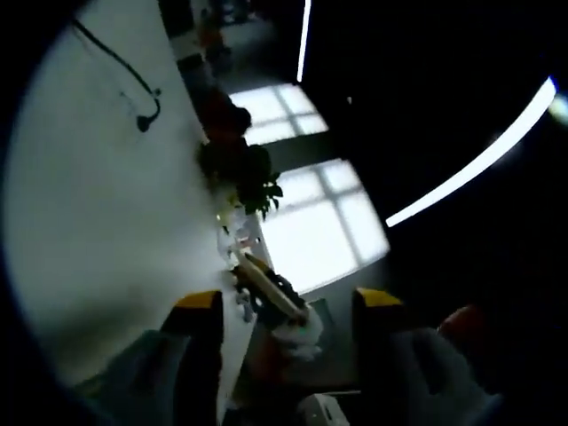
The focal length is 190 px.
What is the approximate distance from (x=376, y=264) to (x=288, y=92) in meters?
3.904

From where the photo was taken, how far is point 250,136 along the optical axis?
310.5 cm

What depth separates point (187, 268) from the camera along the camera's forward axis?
35.8 cm

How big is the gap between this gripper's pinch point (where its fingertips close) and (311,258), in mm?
2567

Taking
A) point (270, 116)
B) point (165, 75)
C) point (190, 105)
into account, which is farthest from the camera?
point (270, 116)

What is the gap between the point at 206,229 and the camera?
61.1 centimetres

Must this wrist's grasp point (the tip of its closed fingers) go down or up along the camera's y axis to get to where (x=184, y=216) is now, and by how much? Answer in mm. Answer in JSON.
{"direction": "up", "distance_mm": 37}

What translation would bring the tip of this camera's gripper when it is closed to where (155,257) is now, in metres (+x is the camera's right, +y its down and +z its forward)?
(-0.219, 0.027, 0.119)

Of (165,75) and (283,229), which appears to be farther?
(283,229)

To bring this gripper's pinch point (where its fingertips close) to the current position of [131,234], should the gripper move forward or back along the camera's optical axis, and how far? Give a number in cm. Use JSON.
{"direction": "forward", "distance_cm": 6.9}

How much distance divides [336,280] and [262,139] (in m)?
2.629

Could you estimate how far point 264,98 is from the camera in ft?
11.264

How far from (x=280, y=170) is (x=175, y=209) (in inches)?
103.44

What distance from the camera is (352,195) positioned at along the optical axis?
116.73 inches

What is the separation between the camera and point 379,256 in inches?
107.10

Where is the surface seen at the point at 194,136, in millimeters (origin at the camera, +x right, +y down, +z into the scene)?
(-460, -363, 769)

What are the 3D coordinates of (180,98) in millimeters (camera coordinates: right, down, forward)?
(-466, -483, 586)

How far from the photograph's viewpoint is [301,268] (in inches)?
99.74

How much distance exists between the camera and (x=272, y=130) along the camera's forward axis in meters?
3.190

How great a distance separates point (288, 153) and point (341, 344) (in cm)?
320.3

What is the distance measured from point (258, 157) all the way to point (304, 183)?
2.058 meters

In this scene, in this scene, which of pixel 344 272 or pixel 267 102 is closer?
pixel 344 272

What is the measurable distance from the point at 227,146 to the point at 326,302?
7.539 ft

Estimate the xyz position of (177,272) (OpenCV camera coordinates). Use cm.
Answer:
(-22.0, 12.1, 30.5)

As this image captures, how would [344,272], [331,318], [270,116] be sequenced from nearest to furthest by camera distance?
[331,318]
[344,272]
[270,116]

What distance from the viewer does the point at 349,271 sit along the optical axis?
260.1cm
